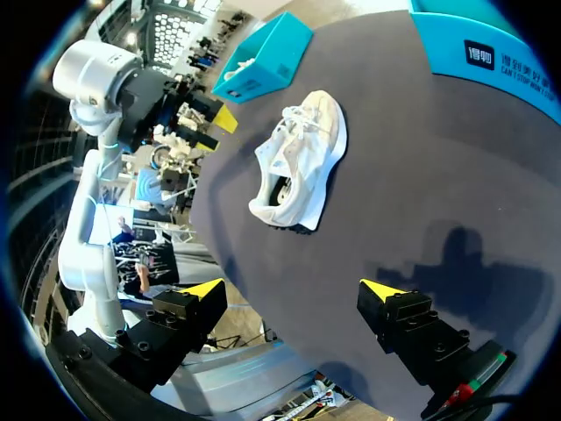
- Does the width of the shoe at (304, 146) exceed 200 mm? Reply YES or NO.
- NO
